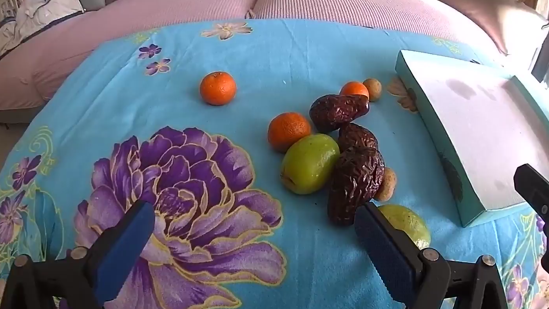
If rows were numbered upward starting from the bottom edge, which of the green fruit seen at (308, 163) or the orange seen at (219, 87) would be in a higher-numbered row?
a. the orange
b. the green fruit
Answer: a.
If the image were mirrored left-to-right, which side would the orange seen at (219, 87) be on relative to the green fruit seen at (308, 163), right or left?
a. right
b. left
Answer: a.
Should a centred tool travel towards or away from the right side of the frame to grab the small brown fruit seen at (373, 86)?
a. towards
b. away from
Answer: a.
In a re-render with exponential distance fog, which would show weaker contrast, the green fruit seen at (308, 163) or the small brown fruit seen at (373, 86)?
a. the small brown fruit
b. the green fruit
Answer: a.
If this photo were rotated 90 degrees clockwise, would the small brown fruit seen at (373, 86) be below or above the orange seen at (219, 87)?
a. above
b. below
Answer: b.
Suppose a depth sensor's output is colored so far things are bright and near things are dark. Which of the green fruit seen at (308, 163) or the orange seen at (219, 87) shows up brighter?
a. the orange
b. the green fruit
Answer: a.
